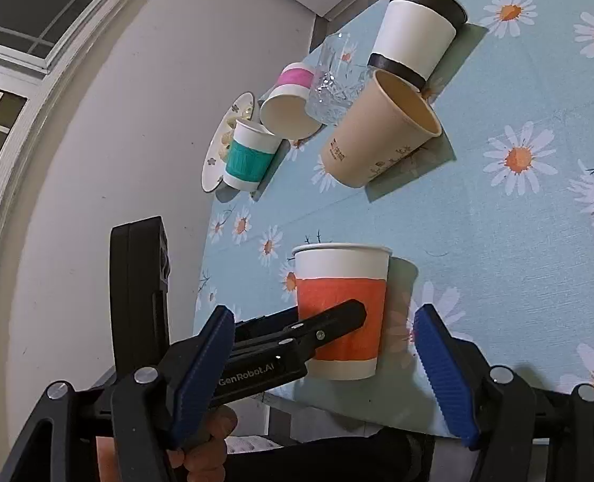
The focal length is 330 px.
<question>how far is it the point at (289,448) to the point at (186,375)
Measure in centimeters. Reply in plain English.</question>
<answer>In the real scene, the point at (289,448) and the point at (186,375) are separated by 46.5 cm, point to point.</answer>
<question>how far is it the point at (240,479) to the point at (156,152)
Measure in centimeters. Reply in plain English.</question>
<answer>In the real scene, the point at (240,479) and the point at (156,152) are separated by 83.7 cm, point to point.</answer>
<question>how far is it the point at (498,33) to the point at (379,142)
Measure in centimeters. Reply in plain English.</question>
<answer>In the real scene, the point at (498,33) and the point at (379,142) are separated by 15.3 cm, point to point.</answer>
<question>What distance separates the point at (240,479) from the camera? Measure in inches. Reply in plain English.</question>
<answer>In this image, the depth of the point at (240,479) is roughly 13.3 in.</answer>
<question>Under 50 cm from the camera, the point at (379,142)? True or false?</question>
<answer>True.</answer>
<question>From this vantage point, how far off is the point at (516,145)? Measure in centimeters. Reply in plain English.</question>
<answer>From the viewpoint of this photo, the point at (516,145) is 17.6 cm away.</answer>
